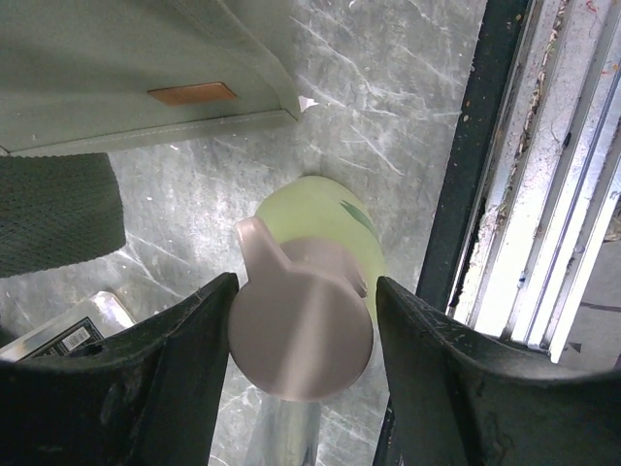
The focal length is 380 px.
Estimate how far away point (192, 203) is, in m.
0.305
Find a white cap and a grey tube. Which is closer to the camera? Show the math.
White cap: at (301, 330), depth ≈ 12.0 cm
Grey tube: at (281, 432), depth ≈ 25.8 cm
Compare the depths: 12.0 < 25.8
Closer: white cap
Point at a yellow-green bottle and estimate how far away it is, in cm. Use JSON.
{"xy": [325, 228], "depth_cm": 16.1}
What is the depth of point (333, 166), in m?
0.287
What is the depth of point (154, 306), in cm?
32.9
